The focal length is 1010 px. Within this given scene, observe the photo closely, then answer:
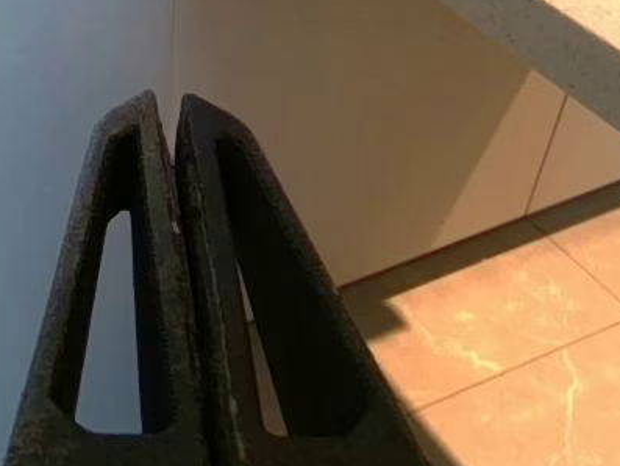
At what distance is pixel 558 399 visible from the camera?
144.7cm

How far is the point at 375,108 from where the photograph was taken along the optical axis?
47.85 inches

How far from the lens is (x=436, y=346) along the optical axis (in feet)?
4.85

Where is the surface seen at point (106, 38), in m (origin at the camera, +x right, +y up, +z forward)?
(-0.166, 0.162, 0.826)

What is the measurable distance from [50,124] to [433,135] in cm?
58.8

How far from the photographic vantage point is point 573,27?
55.3cm

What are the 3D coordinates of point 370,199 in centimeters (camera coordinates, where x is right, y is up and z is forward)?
(7.2, 4.6, 132.7)

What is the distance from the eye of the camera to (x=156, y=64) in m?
0.88

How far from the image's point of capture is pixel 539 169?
1.50 meters

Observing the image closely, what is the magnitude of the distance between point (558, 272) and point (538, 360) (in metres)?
0.17

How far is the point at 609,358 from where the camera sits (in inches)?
59.39

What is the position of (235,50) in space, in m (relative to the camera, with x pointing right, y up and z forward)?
(-0.075, 0.185, 1.030)

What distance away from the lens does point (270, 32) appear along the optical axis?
3.411ft

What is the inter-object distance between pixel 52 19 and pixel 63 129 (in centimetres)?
11.3

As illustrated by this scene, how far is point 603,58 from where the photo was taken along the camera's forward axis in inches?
21.47
